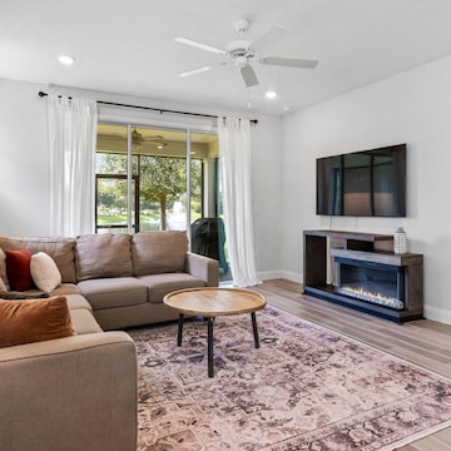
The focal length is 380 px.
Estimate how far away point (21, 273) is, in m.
3.34
